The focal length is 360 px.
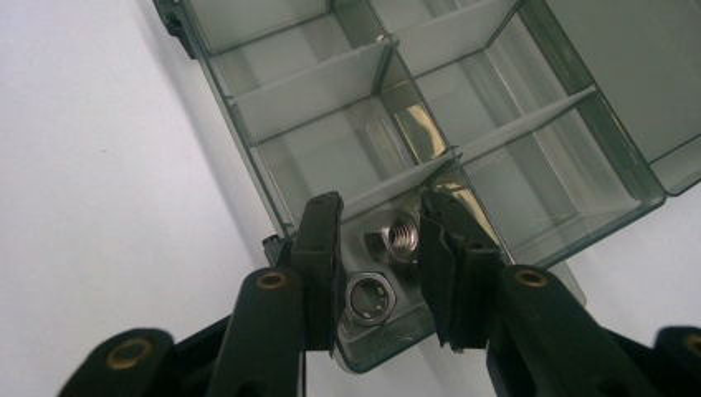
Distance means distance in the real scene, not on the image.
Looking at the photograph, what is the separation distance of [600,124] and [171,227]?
7.06 inches

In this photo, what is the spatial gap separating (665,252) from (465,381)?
11.6 centimetres

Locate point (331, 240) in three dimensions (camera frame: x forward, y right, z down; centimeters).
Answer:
(7.8, -0.4, 0.9)

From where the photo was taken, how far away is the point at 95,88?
0.527ft

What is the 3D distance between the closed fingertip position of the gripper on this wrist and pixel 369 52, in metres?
0.063

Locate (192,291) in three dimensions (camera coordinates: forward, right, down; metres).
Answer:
(0.148, -0.065, 0.039)

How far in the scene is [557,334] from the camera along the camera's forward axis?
0.177 feet

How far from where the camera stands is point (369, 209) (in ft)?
0.499

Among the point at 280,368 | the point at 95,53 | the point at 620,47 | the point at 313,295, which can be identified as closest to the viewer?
the point at 280,368

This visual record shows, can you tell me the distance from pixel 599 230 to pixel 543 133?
0.202 ft

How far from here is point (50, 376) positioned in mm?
137

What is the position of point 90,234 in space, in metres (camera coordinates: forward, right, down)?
(0.148, -0.108, 0.015)

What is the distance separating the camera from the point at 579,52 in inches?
7.22

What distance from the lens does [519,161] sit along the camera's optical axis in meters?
0.170

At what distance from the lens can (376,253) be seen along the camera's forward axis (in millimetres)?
149

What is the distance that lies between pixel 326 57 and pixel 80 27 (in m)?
0.115

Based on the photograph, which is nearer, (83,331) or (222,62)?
(83,331)

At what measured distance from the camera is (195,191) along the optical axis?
0.511ft

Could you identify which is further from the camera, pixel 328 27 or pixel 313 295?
pixel 328 27

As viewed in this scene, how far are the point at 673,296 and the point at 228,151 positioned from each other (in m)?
0.215

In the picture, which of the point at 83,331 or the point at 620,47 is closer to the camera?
the point at 83,331

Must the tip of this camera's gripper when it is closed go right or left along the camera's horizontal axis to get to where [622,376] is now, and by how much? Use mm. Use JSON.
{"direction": "right", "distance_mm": 27}

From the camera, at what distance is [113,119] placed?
0.159m

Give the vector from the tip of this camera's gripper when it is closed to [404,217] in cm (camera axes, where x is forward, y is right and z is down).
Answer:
(3.4, 1.3, 0.1)

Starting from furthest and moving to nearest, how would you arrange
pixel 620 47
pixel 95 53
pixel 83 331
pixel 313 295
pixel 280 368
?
pixel 620 47
pixel 95 53
pixel 83 331
pixel 313 295
pixel 280 368

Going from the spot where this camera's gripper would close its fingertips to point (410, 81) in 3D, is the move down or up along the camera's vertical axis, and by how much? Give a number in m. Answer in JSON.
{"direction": "up", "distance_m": 0.048}

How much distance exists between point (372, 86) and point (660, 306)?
0.545 ft
